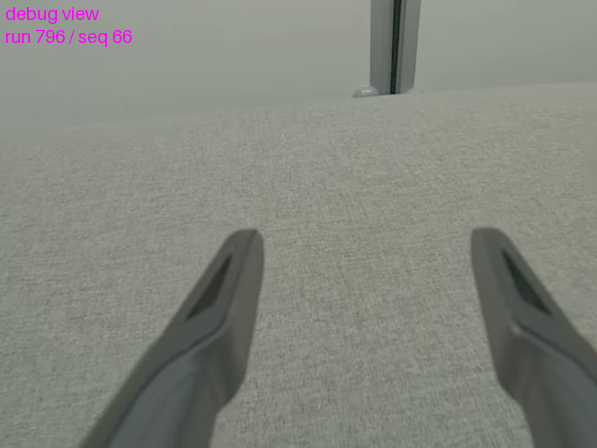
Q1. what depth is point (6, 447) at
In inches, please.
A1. 7.0 in

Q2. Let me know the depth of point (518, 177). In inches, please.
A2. 10.7 in

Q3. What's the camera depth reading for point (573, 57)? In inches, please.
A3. 27.1 in

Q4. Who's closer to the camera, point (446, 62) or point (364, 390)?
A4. point (364, 390)

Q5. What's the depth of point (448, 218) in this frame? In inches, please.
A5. 9.7 in

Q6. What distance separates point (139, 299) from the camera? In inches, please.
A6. 8.8 in

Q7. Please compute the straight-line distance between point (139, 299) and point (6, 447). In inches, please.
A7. 2.6 in

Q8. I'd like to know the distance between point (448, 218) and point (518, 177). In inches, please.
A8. 2.3 in

